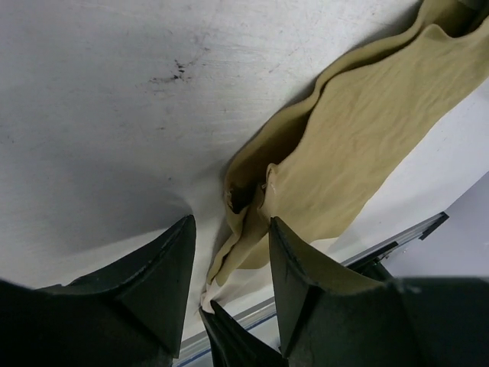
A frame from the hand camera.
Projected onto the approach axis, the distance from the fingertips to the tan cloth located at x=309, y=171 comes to 3 centimetres.
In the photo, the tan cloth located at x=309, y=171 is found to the right of the gripper.
